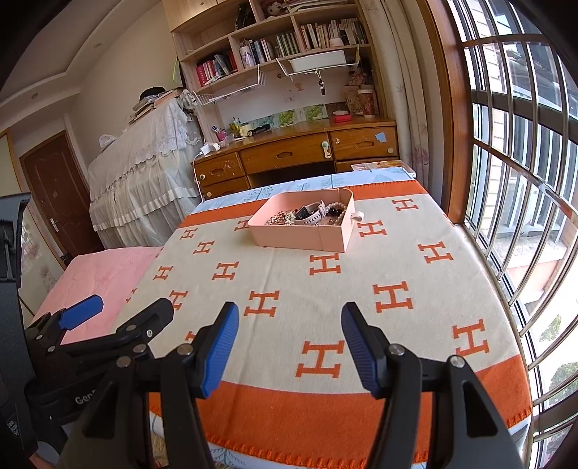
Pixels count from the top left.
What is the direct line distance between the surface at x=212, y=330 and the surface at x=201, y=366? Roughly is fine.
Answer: 24 millimeters.
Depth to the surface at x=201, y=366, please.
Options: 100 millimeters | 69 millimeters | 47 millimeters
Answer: 69 millimeters
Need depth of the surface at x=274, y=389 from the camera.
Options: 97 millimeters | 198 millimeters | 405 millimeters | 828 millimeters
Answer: 198 millimeters
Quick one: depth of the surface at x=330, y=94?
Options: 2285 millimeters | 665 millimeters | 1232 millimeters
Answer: 1232 millimeters
